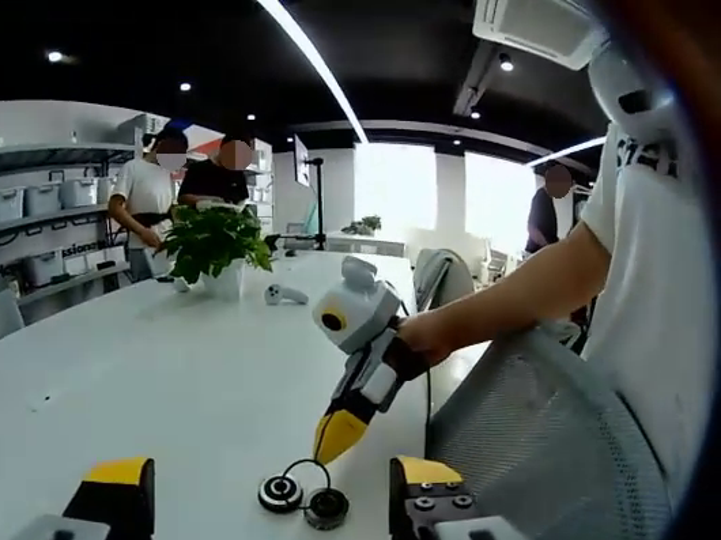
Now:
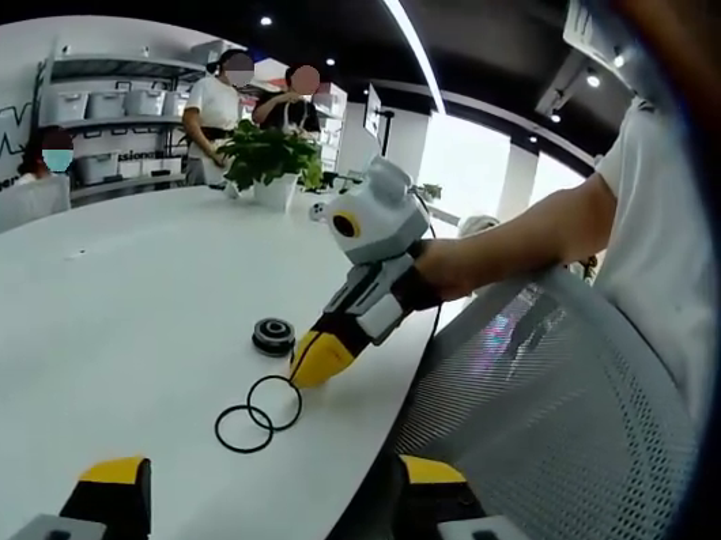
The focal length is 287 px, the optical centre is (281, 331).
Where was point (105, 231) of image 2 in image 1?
[64, 363]
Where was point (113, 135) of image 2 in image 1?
[54, 230]
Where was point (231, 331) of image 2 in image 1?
[235, 490]
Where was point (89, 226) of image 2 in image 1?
[46, 354]
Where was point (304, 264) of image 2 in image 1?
[279, 374]
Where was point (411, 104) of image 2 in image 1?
[334, 141]
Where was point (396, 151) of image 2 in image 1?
[328, 193]
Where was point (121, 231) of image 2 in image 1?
[81, 362]
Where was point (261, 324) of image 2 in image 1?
[266, 483]
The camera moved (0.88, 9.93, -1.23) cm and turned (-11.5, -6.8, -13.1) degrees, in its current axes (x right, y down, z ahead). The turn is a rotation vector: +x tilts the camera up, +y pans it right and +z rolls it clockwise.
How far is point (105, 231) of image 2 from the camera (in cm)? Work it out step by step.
In image 1: (64, 363)
Lens distortion: too large to triangulate
Depth ≈ 56.4 cm
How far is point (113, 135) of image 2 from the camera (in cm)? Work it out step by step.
In image 1: (54, 230)
Lens distortion: too large to triangulate
Depth ≈ 189.3 cm
